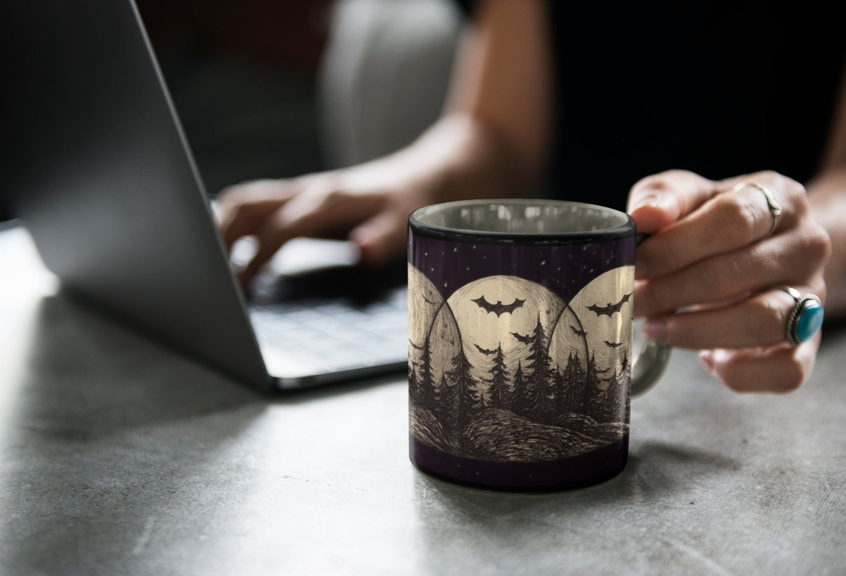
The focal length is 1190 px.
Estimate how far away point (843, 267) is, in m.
0.62
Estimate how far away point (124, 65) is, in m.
0.47
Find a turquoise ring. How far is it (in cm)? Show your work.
Position in the image: (803, 316)
Opposite edges: (798, 345), (804, 294)
Size in pixels = sqrt((804 - 798)^2 + (345 - 294)^2) = 51 px
Physical size ≈ 2.1 cm
Distance = focal length * physical size / size in pixels = 1190 * 2.1 / 51 = 49.0 cm
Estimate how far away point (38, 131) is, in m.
0.55
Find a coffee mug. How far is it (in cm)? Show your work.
Position in the image: (523, 343)
Opposite edges: (518, 199), (528, 488)
Size in pixels = sqrt((528 - 518)^2 + (488 - 199)^2) = 289 px
Physical size ≈ 10.2 cm
Distance = focal length * physical size / size in pixels = 1190 * 10.2 / 289 = 42.0 cm
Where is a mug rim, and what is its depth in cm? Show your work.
Position in the image: (518, 235)
Opposite edges: (408, 223), (634, 226)
Size in pixels = sqrt((634 - 408)^2 + (226 - 223)^2) = 226 px
Physical size ≈ 7.8 cm
Distance = focal length * physical size / size in pixels = 1190 * 7.8 / 226 = 41.1 cm
